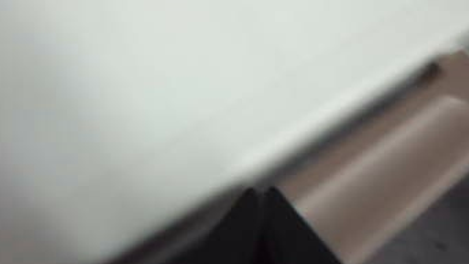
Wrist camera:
> Is the handle near x=419, y=157 found on the right side of the jaws from the camera's view?
yes
> Report the distance the handle near x=419, y=157 lies ahead of the fingertips along the gripper's heading. No need to be exact.
1 inch
